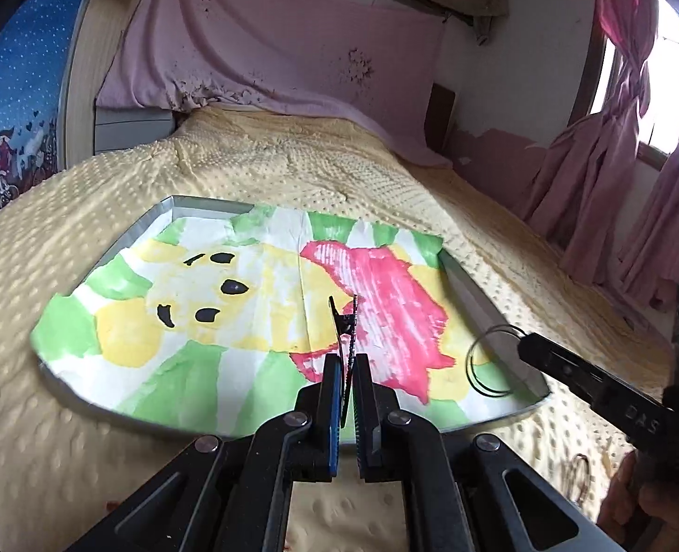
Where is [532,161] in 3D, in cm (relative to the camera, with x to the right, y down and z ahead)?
(84.4, -51.8, 98.6)

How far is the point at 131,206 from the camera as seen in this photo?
0.276 m

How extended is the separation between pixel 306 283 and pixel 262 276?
4.1cm

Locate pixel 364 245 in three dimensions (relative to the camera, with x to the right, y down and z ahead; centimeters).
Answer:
(2.9, -3.6, 33.3)

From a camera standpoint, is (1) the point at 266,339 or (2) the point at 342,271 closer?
(1) the point at 266,339

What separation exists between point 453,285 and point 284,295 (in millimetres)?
205

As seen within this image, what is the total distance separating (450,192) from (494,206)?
194mm

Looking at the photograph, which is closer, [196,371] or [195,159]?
[196,371]

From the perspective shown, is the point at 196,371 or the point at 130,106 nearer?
the point at 196,371

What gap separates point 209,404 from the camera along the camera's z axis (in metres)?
0.137

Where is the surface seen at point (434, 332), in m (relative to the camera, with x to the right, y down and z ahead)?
(0.089, 0.052, 0.255)

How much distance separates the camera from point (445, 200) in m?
0.976

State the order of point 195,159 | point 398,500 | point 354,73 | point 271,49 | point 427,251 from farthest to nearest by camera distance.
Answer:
point 354,73
point 271,49
point 195,159
point 427,251
point 398,500

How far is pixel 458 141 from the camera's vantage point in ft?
4.949

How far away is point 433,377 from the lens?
0.205 metres

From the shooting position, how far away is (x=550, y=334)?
433mm

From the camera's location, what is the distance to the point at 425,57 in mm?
1278

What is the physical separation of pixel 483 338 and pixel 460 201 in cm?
89.7

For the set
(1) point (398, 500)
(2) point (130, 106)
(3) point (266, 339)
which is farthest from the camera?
(2) point (130, 106)

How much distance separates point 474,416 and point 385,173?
0.706m

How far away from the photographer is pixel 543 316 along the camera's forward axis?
1.557 ft

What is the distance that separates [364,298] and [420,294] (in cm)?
7.4

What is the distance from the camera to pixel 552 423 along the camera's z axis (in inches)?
7.16
